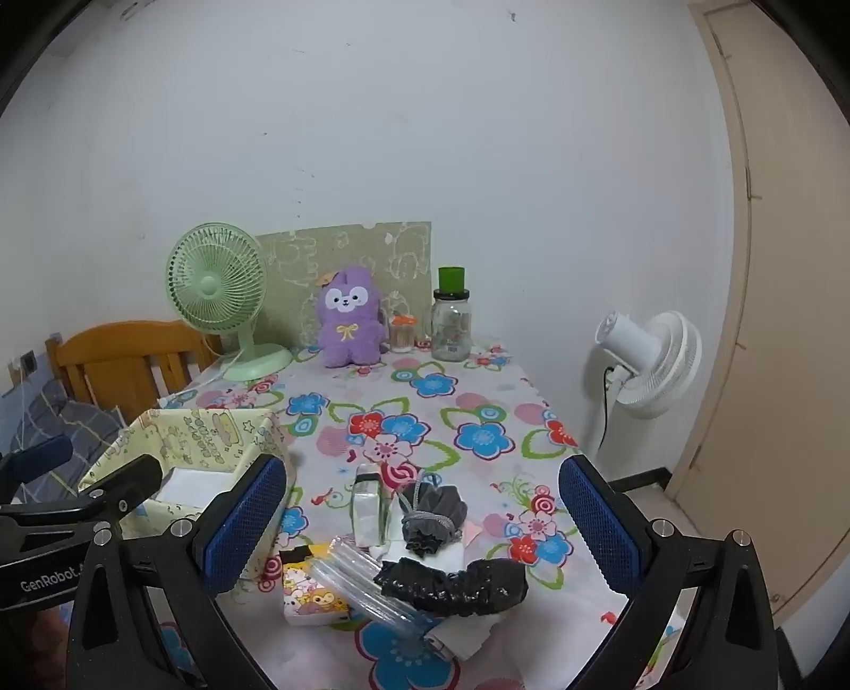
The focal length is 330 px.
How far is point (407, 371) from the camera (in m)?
0.633
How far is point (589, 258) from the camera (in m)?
0.743
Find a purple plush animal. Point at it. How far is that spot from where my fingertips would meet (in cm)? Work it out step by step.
Where the fingertips would meet: at (425, 453), depth ≈ 12.9 cm
Purple plush animal: at (349, 300), depth ≈ 66.0 cm
Forward = object depth − fingertip depth = 66.0 − 12.9 = 53.1 cm
Right of the fingertips ≈ -15.2 cm
Down from the fingertips ≈ -16.7 cm
Total distance = √(forward² + right² + down²) = √(53.1² + (-15.2)² + (-16.7)²) = 57.7 cm
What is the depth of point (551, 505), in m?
0.310
